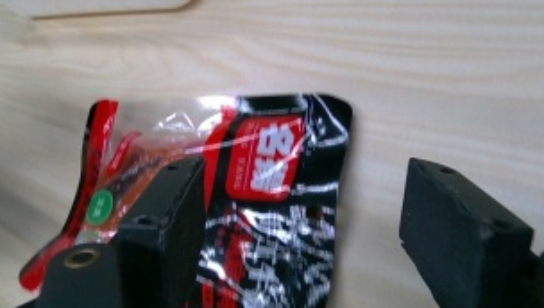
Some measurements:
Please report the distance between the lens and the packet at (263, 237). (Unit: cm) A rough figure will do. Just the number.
16
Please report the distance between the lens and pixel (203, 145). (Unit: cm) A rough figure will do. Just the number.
19
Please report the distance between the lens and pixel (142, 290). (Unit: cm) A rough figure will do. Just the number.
7
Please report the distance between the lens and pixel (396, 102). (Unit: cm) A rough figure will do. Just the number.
18
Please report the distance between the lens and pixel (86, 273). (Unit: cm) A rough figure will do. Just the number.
6
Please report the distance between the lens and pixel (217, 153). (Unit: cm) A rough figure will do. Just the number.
19
